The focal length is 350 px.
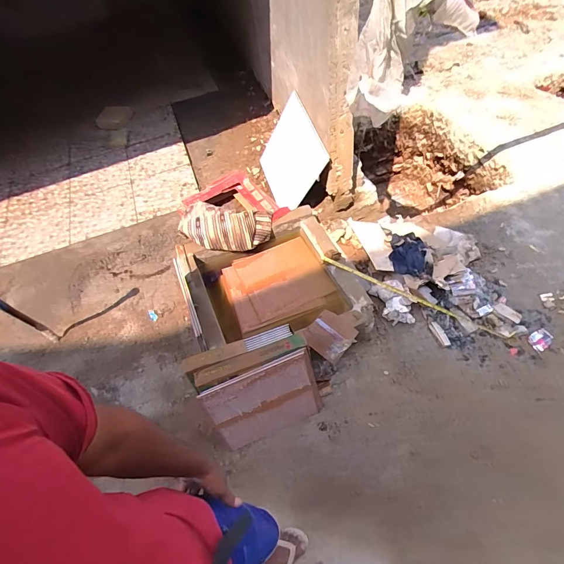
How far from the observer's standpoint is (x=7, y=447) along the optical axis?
9.27 inches

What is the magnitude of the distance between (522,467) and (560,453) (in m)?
0.168

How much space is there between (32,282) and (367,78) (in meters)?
2.118

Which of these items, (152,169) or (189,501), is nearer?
(189,501)

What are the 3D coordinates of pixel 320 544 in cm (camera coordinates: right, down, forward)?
(14.2, 95.9, 126.7)

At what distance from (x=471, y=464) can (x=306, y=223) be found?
1.343m

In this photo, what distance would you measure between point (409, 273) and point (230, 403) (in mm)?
1121

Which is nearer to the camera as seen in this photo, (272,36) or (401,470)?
(401,470)

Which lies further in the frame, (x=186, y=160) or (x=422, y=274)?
(x=186, y=160)

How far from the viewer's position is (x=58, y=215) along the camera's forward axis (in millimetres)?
2250

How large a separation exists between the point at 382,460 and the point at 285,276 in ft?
3.034

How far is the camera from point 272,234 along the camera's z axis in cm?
191.6

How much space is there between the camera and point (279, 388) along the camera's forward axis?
1.343 m

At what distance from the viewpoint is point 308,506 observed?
134.4 centimetres

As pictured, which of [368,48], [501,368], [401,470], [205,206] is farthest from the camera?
[205,206]

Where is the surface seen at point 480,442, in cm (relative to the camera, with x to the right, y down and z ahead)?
(80.5, 65.1, 140.9)

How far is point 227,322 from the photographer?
1689 mm

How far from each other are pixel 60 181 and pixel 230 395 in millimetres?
2110

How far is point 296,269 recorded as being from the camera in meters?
1.792

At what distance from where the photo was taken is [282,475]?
1.413 meters

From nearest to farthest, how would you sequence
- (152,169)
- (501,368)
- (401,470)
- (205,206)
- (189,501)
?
(189,501)
(401,470)
(501,368)
(205,206)
(152,169)

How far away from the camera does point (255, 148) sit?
2.491 m

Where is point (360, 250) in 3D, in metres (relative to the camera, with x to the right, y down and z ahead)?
(0.449, -0.183, 1.998)
